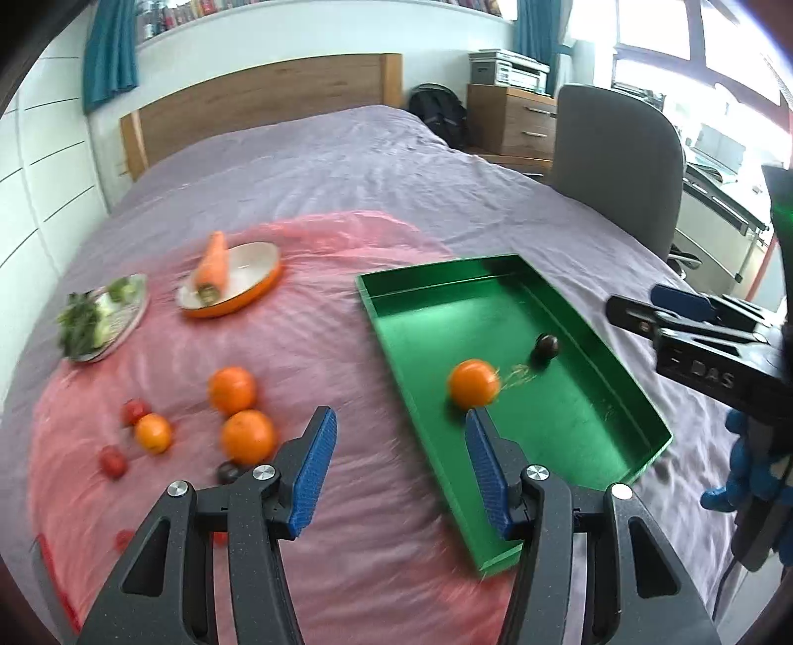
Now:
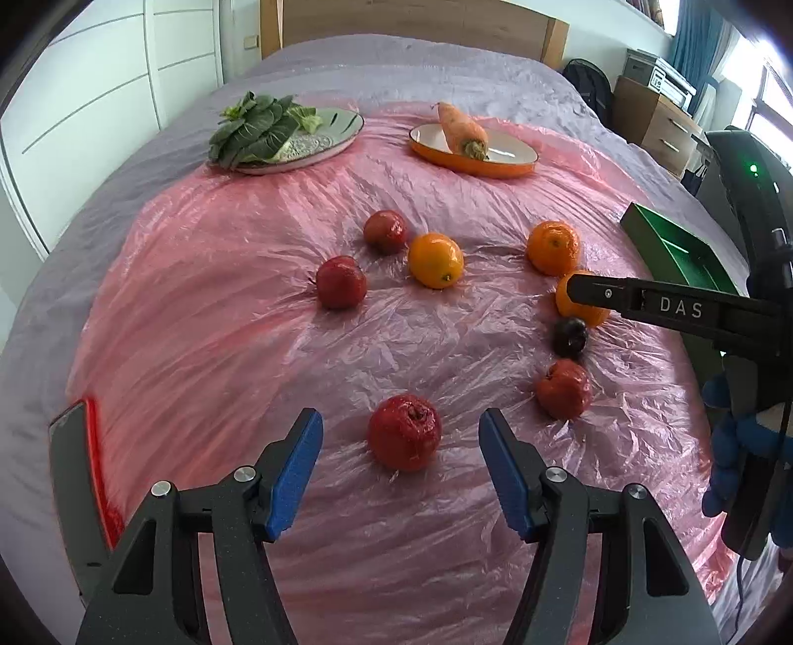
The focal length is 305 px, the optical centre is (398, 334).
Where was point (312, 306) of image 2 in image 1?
[105, 478]
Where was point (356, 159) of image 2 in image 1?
[137, 337]
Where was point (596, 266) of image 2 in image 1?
[282, 389]
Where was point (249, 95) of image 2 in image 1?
[71, 295]
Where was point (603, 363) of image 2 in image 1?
hidden
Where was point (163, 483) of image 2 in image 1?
on the gripper
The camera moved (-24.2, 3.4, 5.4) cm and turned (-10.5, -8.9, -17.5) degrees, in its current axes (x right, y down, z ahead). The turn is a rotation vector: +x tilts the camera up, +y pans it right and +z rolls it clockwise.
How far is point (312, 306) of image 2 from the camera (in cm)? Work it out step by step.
Same point in image 1: (105, 478)
Lens distortion: too large to triangulate
Estimated depth ≈ 17.8 cm
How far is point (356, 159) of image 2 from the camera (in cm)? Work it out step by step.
Same point in image 1: (137, 337)
Lens distortion: too large to triangulate
Estimated depth ≈ 29.1 cm
